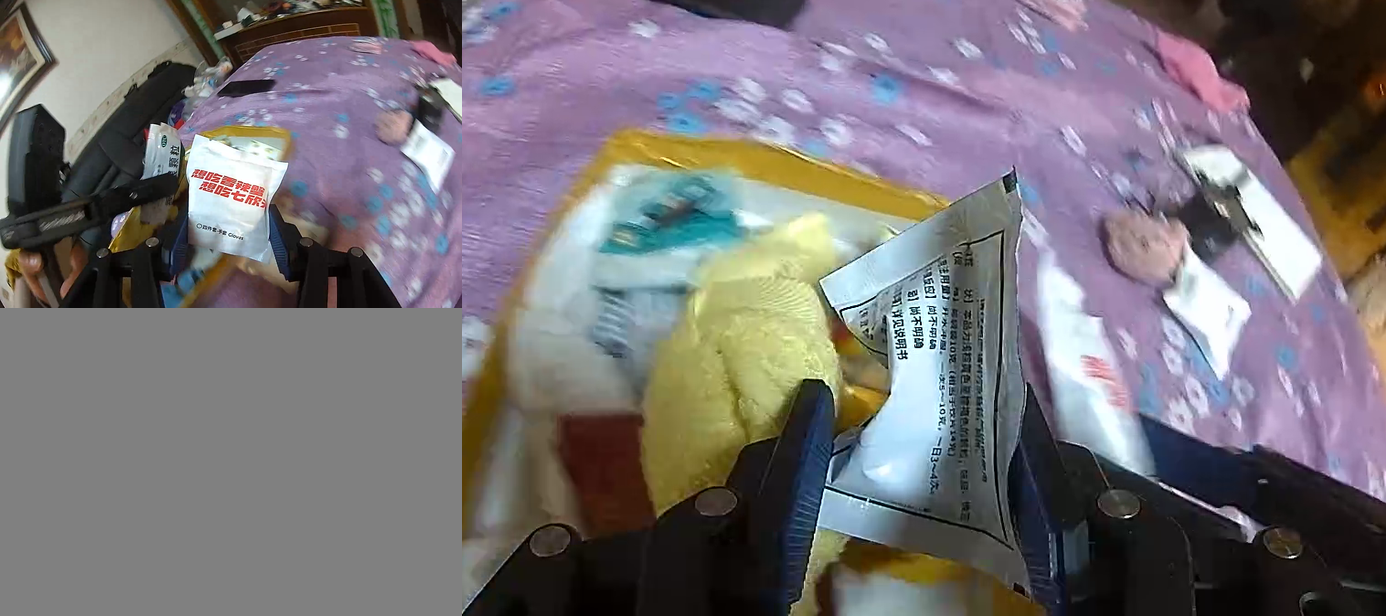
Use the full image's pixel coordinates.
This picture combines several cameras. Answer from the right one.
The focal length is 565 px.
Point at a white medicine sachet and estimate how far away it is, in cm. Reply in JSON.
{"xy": [939, 363], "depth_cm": 11.1}
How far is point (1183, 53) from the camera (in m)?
0.679
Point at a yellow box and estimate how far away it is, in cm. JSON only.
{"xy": [483, 425], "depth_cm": 14.8}
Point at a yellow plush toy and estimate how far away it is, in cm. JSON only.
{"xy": [729, 354], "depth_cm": 11.8}
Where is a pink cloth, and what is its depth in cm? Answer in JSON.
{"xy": [1195, 66], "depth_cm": 67.6}
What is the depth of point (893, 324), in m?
0.116
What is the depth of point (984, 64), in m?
0.456
